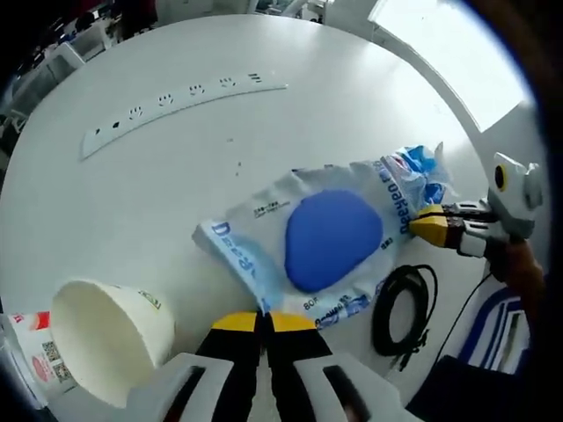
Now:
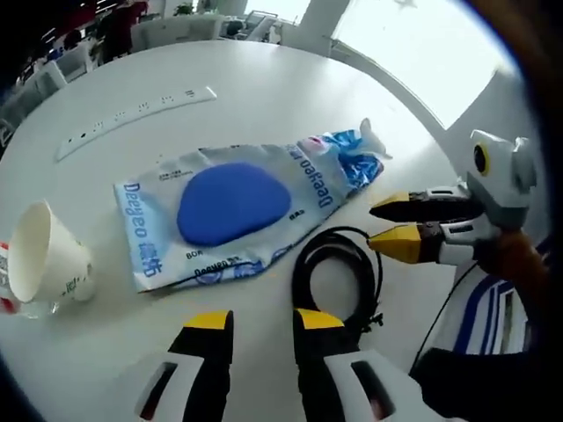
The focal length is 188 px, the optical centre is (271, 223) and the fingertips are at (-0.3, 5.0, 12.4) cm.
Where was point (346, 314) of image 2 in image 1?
[403, 338]
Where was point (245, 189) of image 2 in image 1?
[348, 222]
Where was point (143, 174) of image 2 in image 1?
[232, 208]
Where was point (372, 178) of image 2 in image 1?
[437, 201]
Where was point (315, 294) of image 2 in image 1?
[389, 323]
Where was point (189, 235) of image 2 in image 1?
[300, 281]
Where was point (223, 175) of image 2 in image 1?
[323, 206]
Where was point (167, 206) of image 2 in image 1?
[270, 249]
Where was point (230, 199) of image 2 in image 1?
[335, 235]
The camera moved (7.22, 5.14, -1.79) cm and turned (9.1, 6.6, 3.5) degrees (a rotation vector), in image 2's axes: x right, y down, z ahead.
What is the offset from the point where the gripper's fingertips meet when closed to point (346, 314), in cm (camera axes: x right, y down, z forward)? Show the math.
Same point in image 1: (403, 338)
Lens distortion: too large to triangulate
Depth by eye ~ 16.4 cm
Right of the camera ~ 7.6 cm
Down from the camera ~ 9.3 cm
From the fingertips = (right, down, depth) - fingertips = (7.6, 9.3, 16.4) - (-0.3, 5.0, 12.4) = (7.9, 4.3, 4.0) cm
Between the fingers? no
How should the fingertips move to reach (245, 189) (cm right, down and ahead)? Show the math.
Same point in image 1: (348, 222)
Lens distortion: small
Without the rotation = (348, 222) rotated by (-9.1, -6.6, -3.5) degrees = (325, 248)
Parallax in x = 325 - 245 = 80 px
Pixels from centre = 325 - 271 = 54 px
Depth = (focal length * move right - pixels from centre * move ahead) / parallax = (188 * 7.22 - 54 * (-1.79)) / 80 = (1357.36 - (-96.66)) / 80 = 1454.02 / 80 = 18.2 cm
Right of the camera = (x - centre x) * depth / focal length = (245 - 271) * 18.2 / 188 = -2.5 cm
Down from the camera = (y - centre y) * depth / focal length = (189 - 223) * 18.2 / 188 = -3.3 cm
From the fingertips = (right, down, depth) - fingertips = (-2.5, -3.3, 18.2) - (-0.3, 5.0, 12.4) = (-2.2, -8.3, 5.8) cm
Between the fingers? no
